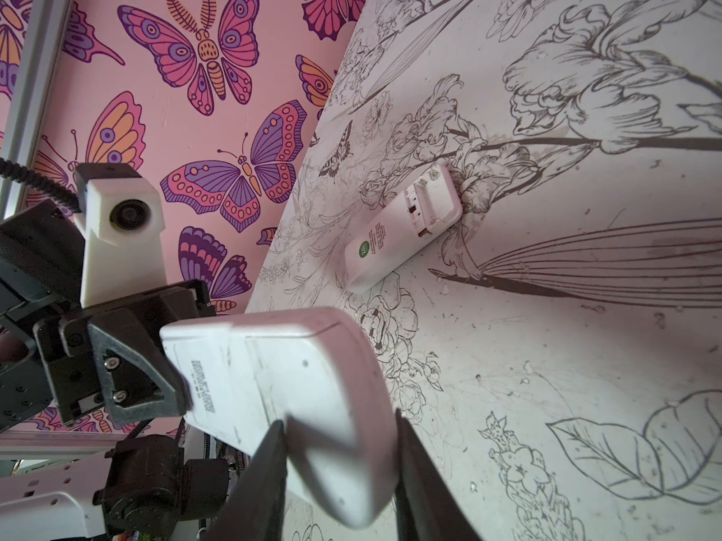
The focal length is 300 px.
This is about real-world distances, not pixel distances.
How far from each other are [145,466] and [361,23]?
2.163 feet

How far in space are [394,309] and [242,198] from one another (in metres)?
0.45

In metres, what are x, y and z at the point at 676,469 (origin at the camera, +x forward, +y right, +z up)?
(0.124, 0.116, -0.069)

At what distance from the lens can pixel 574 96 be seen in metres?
0.19

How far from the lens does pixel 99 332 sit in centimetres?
16.2

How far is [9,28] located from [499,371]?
0.69 meters

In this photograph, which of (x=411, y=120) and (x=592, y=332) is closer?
(x=592, y=332)

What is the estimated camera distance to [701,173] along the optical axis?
0.14m

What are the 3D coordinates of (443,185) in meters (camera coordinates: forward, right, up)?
(0.241, 0.063, 0.062)

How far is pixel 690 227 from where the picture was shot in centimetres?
13.8

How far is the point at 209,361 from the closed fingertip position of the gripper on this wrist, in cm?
6.5

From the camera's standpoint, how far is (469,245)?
0.727 feet

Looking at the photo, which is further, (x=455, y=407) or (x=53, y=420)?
(x=53, y=420)

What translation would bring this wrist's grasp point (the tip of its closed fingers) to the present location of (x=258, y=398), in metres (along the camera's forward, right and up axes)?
(0.010, -0.028, 0.006)

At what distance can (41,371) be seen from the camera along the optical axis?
8.54 inches

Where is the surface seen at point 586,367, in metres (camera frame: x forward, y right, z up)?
(0.153, 0.105, -0.042)

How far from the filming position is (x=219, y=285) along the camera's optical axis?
2.049ft

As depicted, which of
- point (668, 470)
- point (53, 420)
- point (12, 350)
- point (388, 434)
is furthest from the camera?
point (53, 420)

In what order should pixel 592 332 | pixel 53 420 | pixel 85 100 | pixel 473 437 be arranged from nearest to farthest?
pixel 592 332 < pixel 473 437 < pixel 85 100 < pixel 53 420

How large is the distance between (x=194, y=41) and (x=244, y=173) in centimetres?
20.7

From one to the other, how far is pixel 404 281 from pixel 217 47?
50.5 centimetres

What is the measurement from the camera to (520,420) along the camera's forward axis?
0.17 meters

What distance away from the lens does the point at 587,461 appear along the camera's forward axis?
0.14 meters

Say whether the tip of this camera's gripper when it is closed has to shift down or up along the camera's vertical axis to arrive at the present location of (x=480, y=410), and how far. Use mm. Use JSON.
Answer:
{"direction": "down", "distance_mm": 28}

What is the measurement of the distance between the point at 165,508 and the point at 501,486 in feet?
1.19

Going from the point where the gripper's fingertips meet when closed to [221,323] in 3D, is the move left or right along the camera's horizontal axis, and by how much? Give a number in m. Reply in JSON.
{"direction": "left", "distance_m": 0.046}

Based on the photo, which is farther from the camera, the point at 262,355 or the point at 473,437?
the point at 473,437
